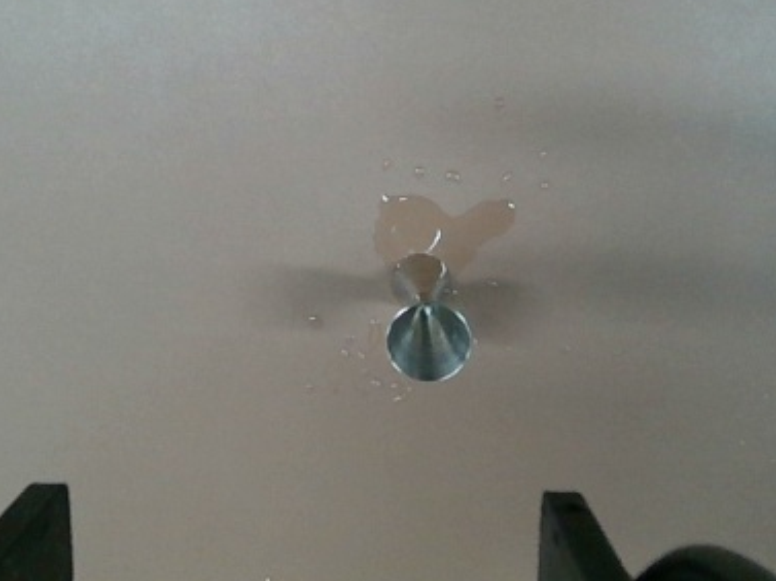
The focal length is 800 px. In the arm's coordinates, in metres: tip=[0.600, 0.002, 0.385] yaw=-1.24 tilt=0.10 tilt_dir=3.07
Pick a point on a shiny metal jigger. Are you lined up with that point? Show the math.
Shiny metal jigger: pixel (429, 338)
Where the gripper would land: (364, 214)
Error right in the picture ≈ 0.038 m
Error up in the picture ≈ -0.054 m
Picture right, in the arm's axes = (cos(yaw), sin(yaw)) = (cos(-1.24), sin(-1.24)) = (0.325, -0.946)
Picture up, in the arm's axes = (-sin(yaw), cos(yaw)) = (0.946, 0.325)
Move = error right × picture right + error up × picture up = 0.038 × (0.325, -0.946) + (-0.054) × (0.946, 0.325) = (-0.039, -0.053) m
Goal = tip + move = (0.600, 0.002) + (-0.039, -0.053) = (0.561, -0.051) m
Length of the move = √((-0.039)² + (-0.053)²) = 0.066 m
Lined up (within 0.02 m)? 0.066 ≥ 0.02, so no
